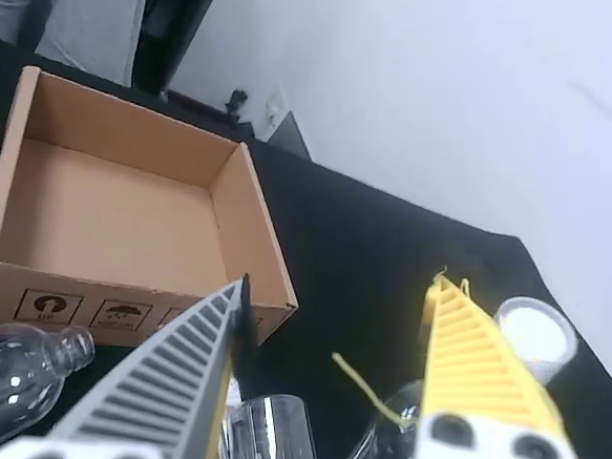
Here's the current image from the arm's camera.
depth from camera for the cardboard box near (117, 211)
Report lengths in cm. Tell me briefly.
Estimated at 33.2 cm.

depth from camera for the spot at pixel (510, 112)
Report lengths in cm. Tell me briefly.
Estimated at 75.7 cm.

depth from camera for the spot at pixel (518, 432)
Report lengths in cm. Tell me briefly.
Estimated at 8.6 cm.

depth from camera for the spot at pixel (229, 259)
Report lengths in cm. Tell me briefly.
Estimated at 35.0 cm.

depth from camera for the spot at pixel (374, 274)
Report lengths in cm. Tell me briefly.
Estimated at 47.2 cm.

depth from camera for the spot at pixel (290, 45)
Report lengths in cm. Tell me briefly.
Estimated at 146.4 cm.

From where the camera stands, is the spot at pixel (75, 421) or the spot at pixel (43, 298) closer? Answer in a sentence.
I'd say the spot at pixel (75, 421).

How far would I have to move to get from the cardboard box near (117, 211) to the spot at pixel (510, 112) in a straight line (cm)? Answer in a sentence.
It's about 64.7 cm.

